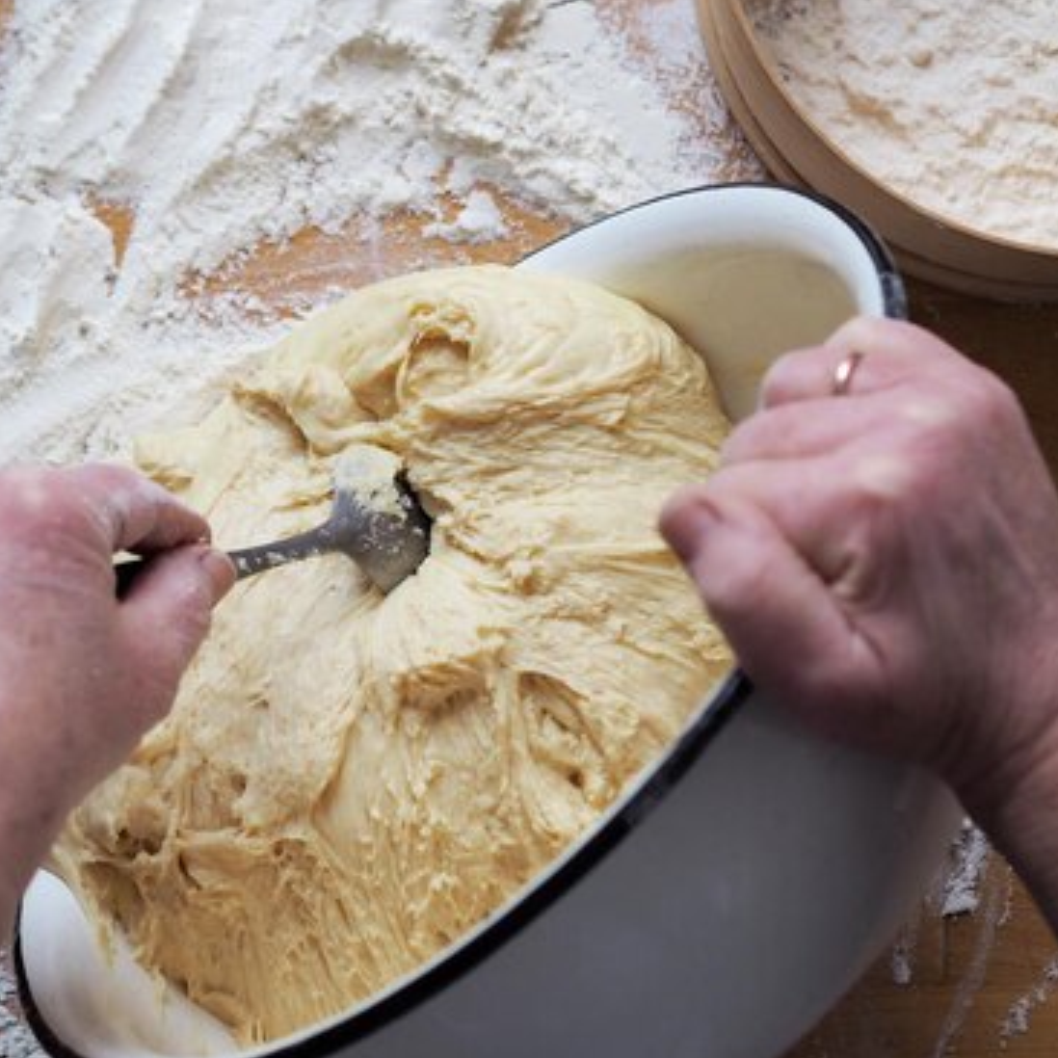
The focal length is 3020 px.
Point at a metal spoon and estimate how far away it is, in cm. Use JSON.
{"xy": [348, 527], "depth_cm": 80.8}
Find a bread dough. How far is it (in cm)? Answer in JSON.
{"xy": [426, 677], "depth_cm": 78.3}
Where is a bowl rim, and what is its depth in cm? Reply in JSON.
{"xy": [513, 909], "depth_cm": 70.7}
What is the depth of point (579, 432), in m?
0.819
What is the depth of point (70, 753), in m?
0.729
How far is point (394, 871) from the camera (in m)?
0.786
